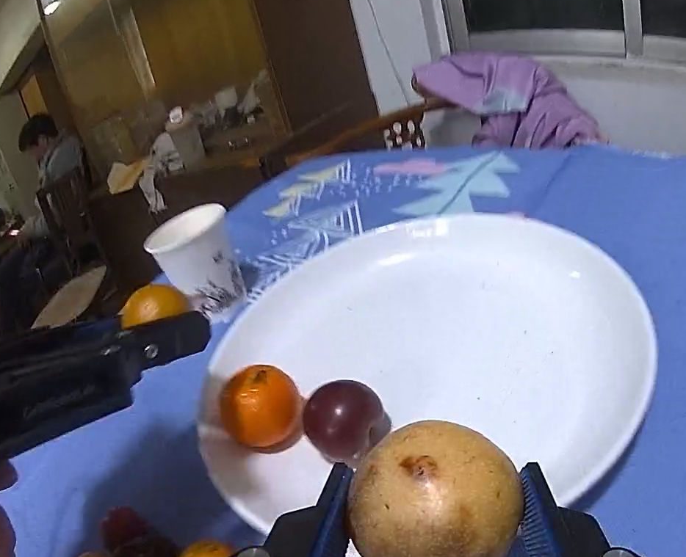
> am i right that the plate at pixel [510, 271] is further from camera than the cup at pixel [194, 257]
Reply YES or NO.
NO
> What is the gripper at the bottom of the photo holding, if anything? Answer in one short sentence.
It is holding a round, yellowish-brown fruit that looks like a pear.
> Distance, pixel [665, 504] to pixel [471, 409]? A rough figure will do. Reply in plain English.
A straight line from pixel [665, 504] to pixel [471, 409] would be 111 mm long.
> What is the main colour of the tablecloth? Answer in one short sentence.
The tablecloth is mainly blue.
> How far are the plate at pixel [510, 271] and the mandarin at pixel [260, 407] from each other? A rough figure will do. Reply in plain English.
A straight line from the plate at pixel [510, 271] to the mandarin at pixel [260, 407] would be 185 mm long.
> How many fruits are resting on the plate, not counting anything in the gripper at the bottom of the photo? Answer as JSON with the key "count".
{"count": 2}
